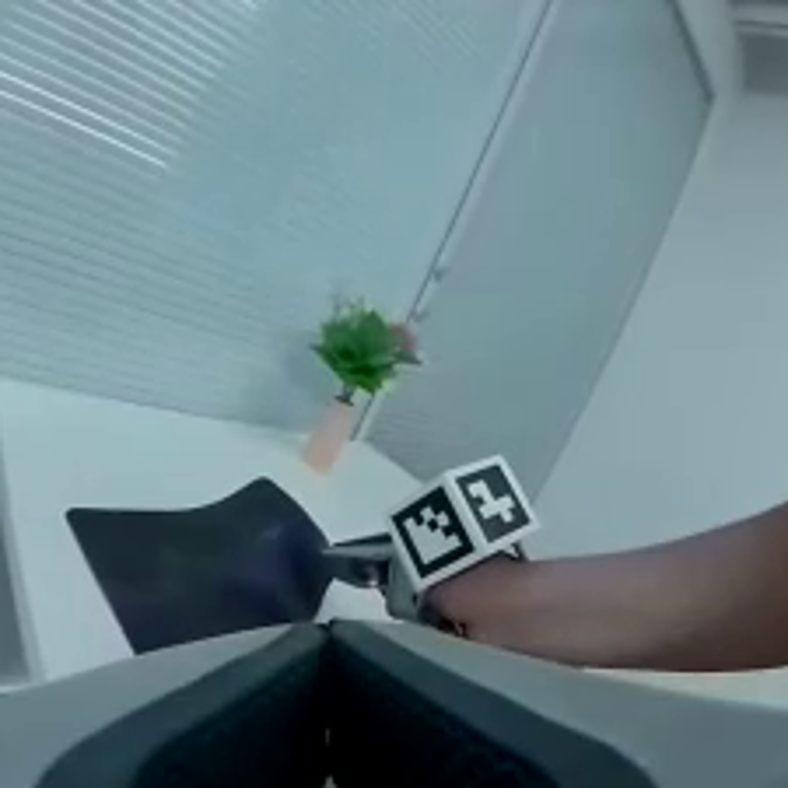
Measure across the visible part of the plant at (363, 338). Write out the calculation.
Physical size: about 16.9 cm
Edge pixels: (343, 301), (388, 384)
Size in pixels = sqrt((388 - 343)^2 + (384 - 301)^2) = 94 px
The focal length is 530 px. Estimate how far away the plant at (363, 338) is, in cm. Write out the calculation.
Depth = focal length * physical size / size in pixels = 530 * 16.9 / 94 = 95.3 cm
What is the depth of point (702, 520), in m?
1.64
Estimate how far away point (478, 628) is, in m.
0.35
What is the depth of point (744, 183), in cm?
175.3
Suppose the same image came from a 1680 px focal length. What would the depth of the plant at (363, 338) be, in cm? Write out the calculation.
Depth = focal length * physical size / size in pixels = 1680 * 16.9 / 94 = 302.0 cm
